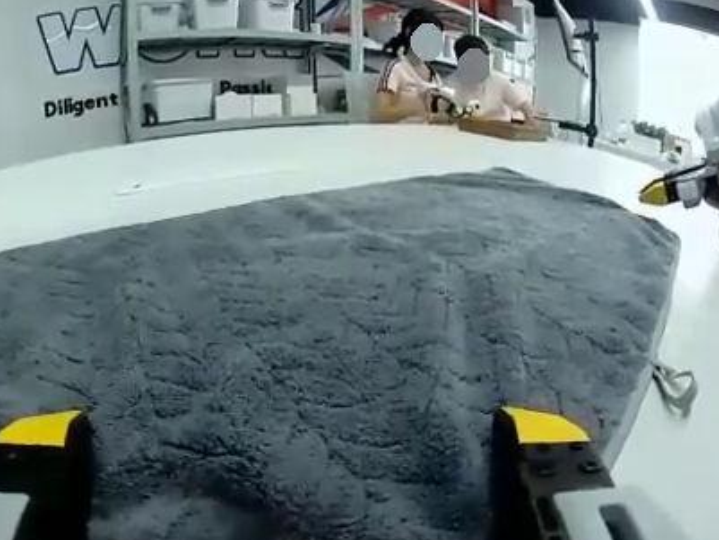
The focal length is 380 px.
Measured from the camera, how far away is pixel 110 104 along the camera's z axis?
1.958 m

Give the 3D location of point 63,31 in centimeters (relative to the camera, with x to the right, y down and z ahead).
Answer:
(-184.2, -157.1, 152.5)

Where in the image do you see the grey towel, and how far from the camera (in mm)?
(280, 323), 167 mm

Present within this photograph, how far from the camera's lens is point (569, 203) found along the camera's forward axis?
42.4 cm

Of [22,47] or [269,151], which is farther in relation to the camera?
[22,47]

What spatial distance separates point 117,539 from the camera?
63 millimetres

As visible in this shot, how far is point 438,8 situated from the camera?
116.11 inches

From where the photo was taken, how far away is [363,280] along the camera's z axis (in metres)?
0.211

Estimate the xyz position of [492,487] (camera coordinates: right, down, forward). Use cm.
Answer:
(4.1, 6.2, 9.3)

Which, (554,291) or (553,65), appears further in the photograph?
(553,65)

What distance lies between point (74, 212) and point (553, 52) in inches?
246.02

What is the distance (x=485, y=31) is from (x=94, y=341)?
489.7 cm

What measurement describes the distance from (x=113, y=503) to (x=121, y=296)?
12.5cm

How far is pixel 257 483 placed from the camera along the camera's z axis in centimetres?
9.2

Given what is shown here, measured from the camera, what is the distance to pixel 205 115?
212.7 centimetres

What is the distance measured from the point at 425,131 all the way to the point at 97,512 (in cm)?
124.9

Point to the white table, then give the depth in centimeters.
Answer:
(65, 196), 35.6 centimeters

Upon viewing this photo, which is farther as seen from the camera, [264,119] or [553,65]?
[553,65]

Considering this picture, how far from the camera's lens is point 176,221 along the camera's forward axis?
28.1 cm
